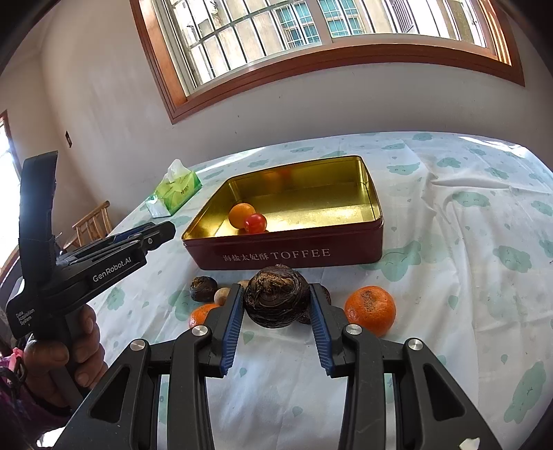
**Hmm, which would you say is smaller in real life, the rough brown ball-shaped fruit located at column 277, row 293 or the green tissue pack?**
rough brown ball-shaped fruit

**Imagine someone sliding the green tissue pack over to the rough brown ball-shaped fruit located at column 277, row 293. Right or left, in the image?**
right

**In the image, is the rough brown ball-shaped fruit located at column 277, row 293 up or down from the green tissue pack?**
down

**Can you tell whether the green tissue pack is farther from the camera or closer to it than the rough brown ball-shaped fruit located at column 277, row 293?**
farther

